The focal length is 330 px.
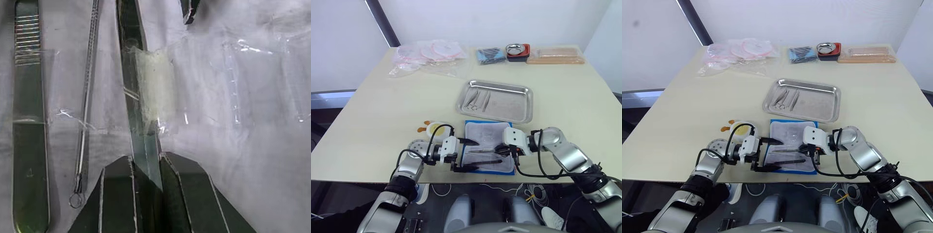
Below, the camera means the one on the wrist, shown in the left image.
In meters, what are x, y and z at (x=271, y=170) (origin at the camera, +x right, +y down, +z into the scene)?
(0.034, 0.016, 0.100)

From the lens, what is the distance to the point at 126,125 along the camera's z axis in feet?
0.34

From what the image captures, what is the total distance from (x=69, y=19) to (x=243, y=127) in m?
0.07

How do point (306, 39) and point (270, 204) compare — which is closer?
point (270, 204)

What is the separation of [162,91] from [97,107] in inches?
0.86

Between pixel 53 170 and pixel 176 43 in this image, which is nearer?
pixel 53 170

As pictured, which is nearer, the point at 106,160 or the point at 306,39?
the point at 106,160

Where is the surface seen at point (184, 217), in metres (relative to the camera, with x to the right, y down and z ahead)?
(0.006, 0.022, 0.070)

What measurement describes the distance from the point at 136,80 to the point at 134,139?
0.02m

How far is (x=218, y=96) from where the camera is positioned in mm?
108

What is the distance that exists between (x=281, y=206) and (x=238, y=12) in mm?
67

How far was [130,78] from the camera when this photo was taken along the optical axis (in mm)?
110

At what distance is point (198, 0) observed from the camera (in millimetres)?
117

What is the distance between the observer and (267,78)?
0.367 ft

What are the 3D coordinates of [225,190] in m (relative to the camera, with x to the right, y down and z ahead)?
(0.020, 0.022, 0.096)

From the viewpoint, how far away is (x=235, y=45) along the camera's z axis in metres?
0.12

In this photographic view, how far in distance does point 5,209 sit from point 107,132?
3.8 centimetres

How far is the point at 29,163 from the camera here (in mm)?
93

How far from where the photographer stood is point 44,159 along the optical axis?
3.71 inches

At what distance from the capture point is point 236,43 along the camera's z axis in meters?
0.12

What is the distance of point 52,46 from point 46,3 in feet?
0.07
